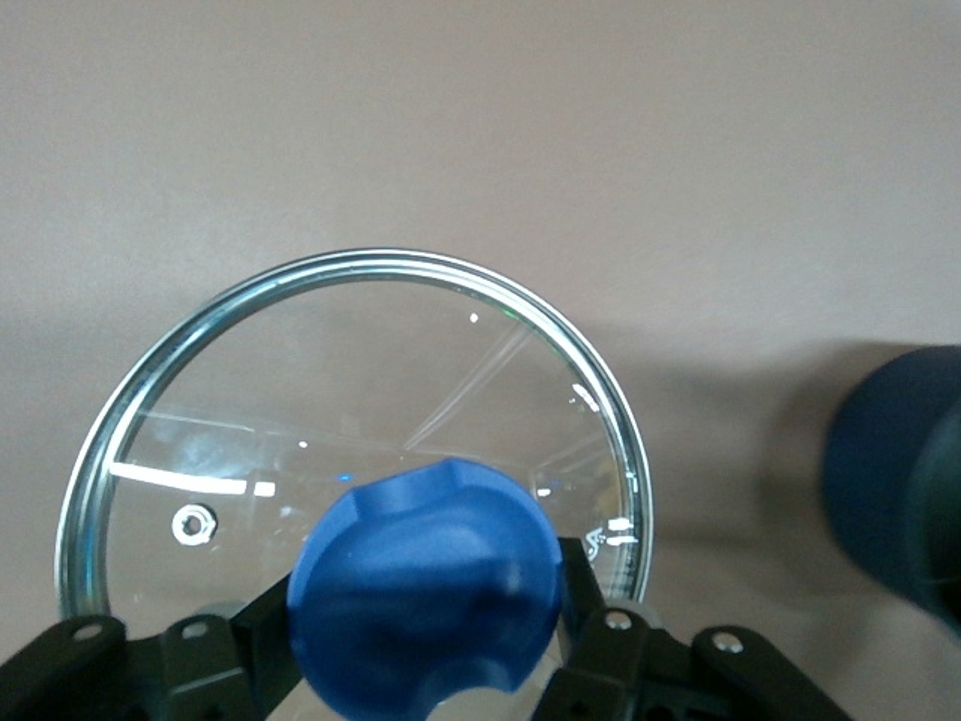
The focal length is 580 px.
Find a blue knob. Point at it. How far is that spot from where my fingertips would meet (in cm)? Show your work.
Where the fingertips would meet: pixel (448, 587), depth ≈ 16.4 cm
Blue knob: pixel (425, 592), depth ≈ 12.7 cm
Ahead = object depth - fingertip depth = 12.7 - 16.4 = -3.7 cm
Right of the fingertips ≈ -0.3 cm
Down from the fingertips ≈ -1.3 cm
Straight-line distance = √(ahead² + right² + down²) = √((-3.7)² + (-0.3)² + (-1.3)²) = 3.9 cm
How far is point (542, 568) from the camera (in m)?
0.129
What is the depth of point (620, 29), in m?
0.336
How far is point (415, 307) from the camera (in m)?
0.325
